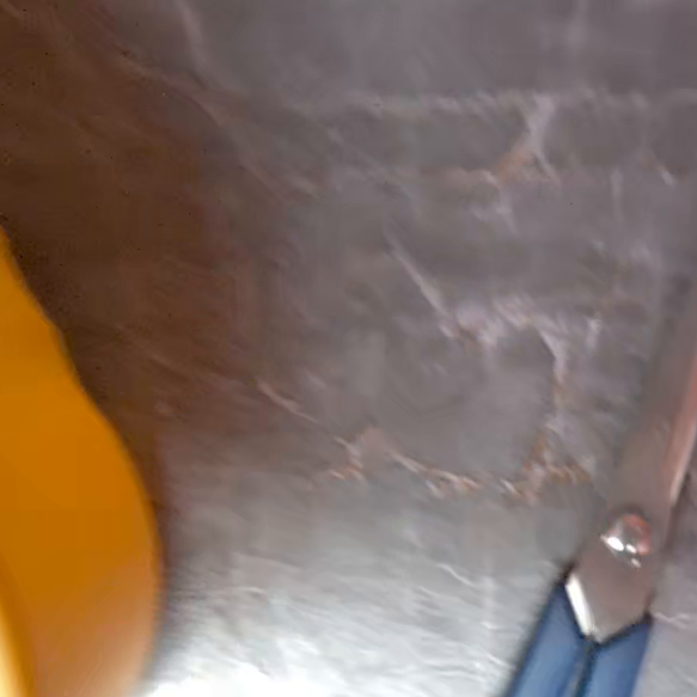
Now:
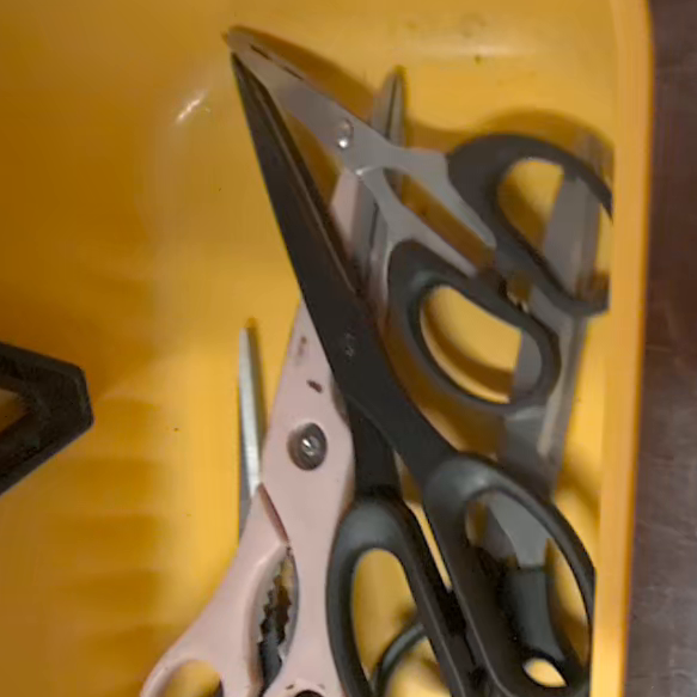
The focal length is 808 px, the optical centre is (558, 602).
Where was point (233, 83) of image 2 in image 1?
out of view
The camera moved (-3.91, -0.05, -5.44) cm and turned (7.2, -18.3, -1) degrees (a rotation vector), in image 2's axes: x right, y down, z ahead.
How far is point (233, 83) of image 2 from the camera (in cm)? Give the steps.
In image 1: out of view, so can't triangulate
Estimated depth ≈ 21.0 cm
